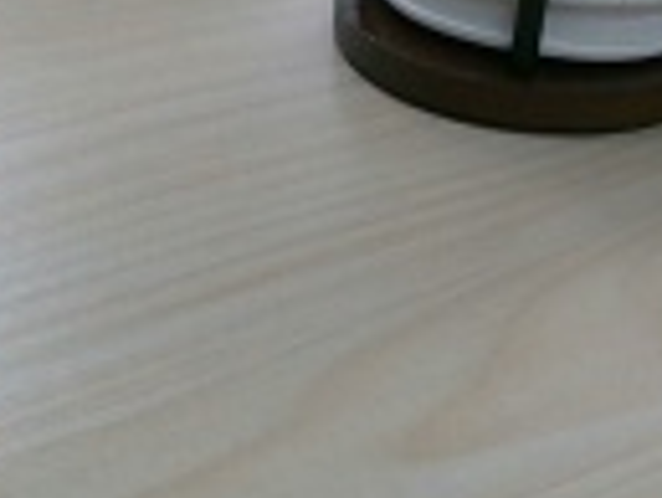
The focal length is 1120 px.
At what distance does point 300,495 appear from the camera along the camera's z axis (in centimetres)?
17.0

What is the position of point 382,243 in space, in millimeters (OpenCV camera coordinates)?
(10, -1, 223)

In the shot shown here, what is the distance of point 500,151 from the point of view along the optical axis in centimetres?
25.5

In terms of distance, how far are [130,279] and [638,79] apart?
12.9 centimetres

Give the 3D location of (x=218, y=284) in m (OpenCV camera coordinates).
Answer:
(-0.021, 0.007, 0.211)

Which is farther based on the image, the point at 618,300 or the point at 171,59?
the point at 171,59

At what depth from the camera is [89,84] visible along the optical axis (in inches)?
10.74

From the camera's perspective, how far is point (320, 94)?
0.273 m

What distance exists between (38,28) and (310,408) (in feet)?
0.520

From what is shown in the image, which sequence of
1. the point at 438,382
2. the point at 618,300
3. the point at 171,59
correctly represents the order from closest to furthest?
the point at 438,382 < the point at 618,300 < the point at 171,59

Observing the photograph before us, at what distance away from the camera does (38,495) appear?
0.169 meters

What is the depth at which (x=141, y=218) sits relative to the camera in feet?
0.747

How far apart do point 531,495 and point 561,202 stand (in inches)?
3.31

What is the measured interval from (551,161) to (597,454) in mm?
90

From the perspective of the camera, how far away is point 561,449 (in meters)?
0.180

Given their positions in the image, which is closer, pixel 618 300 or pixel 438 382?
pixel 438 382

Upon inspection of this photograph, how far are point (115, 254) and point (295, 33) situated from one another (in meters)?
0.109

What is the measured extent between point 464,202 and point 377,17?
0.222 ft

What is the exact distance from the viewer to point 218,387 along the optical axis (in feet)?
0.617

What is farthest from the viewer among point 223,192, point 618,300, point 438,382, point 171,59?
point 171,59

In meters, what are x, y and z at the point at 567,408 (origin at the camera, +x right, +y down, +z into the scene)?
(0.040, 0.027, 0.187)

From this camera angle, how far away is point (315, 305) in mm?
206
